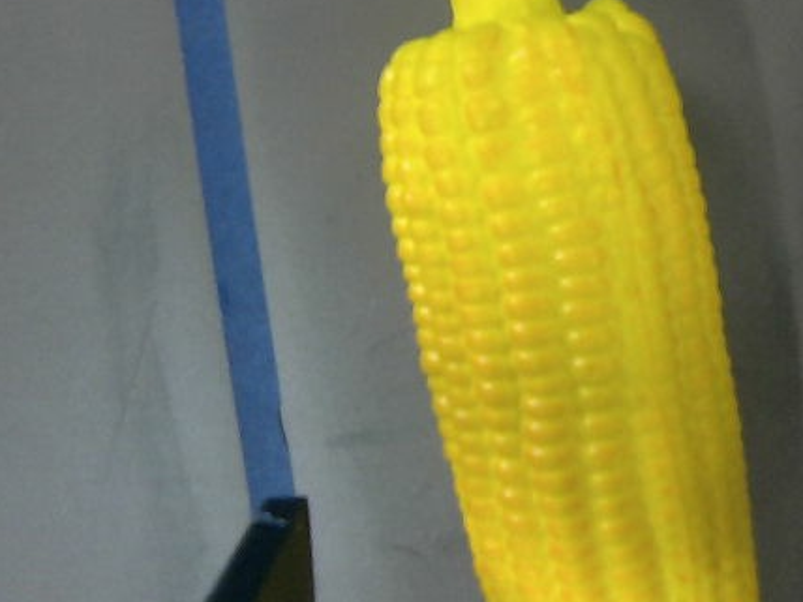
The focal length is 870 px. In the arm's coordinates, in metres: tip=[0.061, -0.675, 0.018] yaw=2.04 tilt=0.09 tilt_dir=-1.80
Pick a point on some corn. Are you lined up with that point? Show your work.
Corn: at (546, 201)
Spot straight below the gripper: (571, 513)
Error right in the image ≈ -0.001 m
Error up in the image ≈ 0.059 m
Image right, in the arm's axes = (cos(yaw), sin(yaw)) = (cos(2.04), sin(2.04)) = (-0.452, 0.892)
Image up, in the arm's axes = (-sin(yaw), cos(yaw)) = (-0.892, -0.452)
Move = error right × image right + error up × image up = -0.001 × (-0.452, 0.892) + 0.059 × (-0.892, -0.452) = (-0.052, -0.028) m
New position = tip + move = (0.061, -0.675) + (-0.052, -0.028) = (0.009, -0.703) m
Length of the move = √((-0.052)² + (-0.028)²) = 0.059 m
Lined up (within 0.02 m)? 0.059 ≥ 0.02, so no
